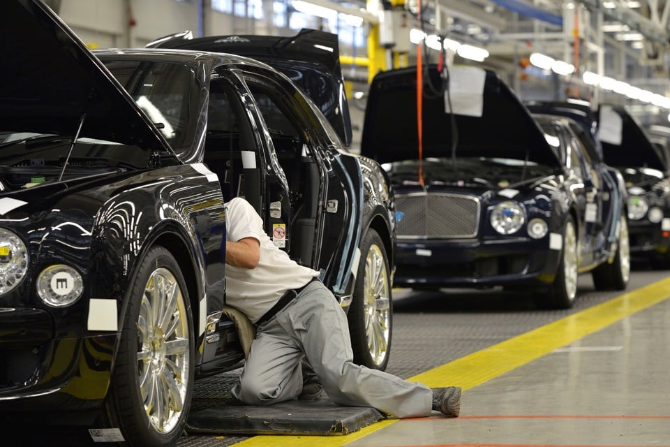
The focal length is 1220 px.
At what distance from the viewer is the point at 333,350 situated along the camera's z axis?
17.2ft

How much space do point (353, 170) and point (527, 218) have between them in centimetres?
381

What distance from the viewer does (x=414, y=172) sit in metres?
10.7

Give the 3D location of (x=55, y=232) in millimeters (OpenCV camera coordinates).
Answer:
(-888, 30, 3865)

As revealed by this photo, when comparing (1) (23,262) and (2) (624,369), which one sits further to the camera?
(2) (624,369)

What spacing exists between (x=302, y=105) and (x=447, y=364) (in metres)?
1.81

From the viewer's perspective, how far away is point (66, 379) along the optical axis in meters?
3.85

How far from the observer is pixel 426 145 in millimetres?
10906

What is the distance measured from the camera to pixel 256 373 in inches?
210

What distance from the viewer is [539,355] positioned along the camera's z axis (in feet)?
24.0

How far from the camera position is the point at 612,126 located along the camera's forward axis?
14.7 meters

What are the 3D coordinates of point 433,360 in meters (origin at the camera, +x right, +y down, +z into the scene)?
(0.59, 0.82, 7.29)

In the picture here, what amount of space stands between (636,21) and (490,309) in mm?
16669

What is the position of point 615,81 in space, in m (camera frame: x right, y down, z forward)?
(6.51, -3.29, 28.19)

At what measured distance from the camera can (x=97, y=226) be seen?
3.93 meters

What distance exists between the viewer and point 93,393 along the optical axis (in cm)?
390

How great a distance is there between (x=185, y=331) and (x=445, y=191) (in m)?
5.88

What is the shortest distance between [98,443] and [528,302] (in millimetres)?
7110

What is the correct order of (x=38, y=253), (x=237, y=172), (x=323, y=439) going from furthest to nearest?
(x=237, y=172) → (x=323, y=439) → (x=38, y=253)

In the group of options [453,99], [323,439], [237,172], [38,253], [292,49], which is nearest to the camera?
[38,253]

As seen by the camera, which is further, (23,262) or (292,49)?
(292,49)

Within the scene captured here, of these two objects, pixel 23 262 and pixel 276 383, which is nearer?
pixel 23 262

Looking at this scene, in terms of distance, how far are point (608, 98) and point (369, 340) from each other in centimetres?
4225
